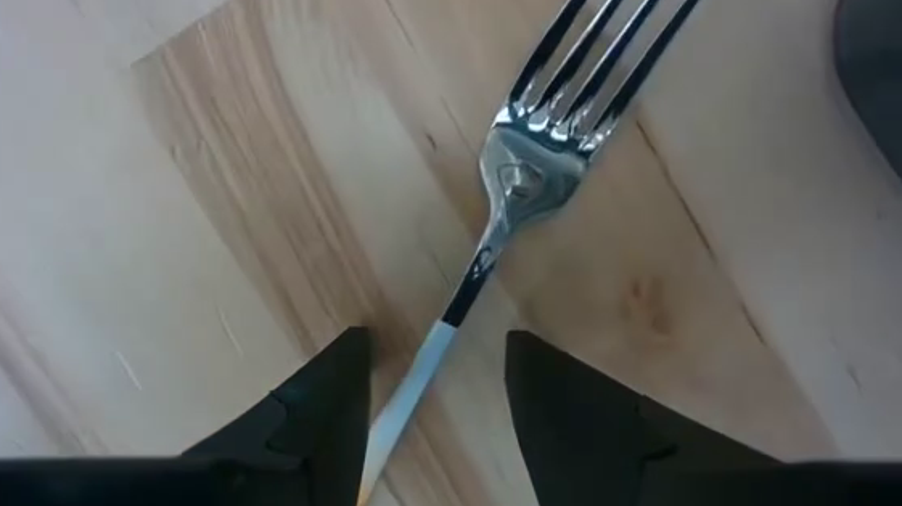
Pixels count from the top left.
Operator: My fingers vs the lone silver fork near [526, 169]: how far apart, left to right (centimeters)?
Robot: My estimate is 1.5 centimeters right.
